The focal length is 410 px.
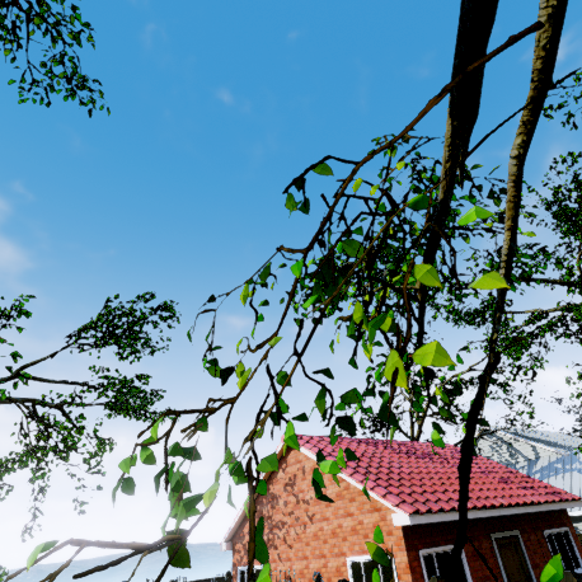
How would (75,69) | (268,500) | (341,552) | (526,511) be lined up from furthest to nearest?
1. (268,500)
2. (526,511)
3. (341,552)
4. (75,69)

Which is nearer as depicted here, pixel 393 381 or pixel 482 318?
pixel 393 381

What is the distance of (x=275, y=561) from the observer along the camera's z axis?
53.9 feet

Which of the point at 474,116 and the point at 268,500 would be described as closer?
the point at 474,116

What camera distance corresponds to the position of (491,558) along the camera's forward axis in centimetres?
1359

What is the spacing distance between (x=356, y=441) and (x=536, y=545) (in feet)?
23.6

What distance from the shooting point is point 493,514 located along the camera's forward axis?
13685 mm

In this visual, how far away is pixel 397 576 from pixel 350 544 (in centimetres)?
195

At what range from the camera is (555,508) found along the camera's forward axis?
15.8m

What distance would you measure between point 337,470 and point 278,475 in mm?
16664

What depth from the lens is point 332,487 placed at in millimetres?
14726

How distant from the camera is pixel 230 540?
19287 mm

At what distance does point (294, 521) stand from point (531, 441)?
22.1m

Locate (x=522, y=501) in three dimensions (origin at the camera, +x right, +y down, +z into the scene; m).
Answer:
(8.14, 7.26, 14.80)

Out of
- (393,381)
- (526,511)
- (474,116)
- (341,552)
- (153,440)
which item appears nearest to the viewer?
(393,381)

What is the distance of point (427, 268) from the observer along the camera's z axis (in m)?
1.61

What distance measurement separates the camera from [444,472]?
53.7ft

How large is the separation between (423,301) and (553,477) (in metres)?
31.2

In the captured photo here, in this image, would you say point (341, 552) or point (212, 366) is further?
point (341, 552)

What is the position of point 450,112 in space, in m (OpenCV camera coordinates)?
(0.94, -1.06, 2.28)

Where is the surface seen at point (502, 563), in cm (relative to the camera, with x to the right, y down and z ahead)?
(683, 867, 1383)

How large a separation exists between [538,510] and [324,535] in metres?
7.75

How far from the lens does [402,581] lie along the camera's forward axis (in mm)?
11766
